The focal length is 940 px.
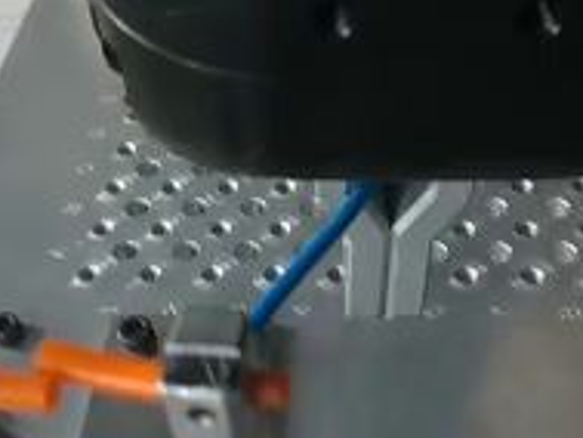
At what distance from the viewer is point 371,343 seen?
0.903ft

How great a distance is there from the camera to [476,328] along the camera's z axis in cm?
27.6

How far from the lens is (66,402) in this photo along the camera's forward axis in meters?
0.267

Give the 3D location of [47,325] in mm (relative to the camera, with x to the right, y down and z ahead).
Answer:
(-75, 33, 290)

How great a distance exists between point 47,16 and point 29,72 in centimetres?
4.0

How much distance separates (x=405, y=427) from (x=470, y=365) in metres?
0.028

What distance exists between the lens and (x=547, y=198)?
31.1cm

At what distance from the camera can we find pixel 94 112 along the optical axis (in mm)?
362

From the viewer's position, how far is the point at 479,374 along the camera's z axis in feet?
0.868

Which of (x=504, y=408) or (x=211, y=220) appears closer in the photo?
(x=504, y=408)

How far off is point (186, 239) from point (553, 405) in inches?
5.04

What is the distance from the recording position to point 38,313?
294 millimetres

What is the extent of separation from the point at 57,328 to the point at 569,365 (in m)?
0.153

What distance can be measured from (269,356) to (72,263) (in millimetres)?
77

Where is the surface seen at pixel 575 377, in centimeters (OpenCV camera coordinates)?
(8.0, 4.5, 26.1)

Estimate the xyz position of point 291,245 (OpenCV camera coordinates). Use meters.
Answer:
(0.000, 0.009, 0.305)

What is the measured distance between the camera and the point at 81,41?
0.395 m

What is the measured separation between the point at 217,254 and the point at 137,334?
0.043m

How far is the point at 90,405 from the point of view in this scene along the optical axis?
263 millimetres
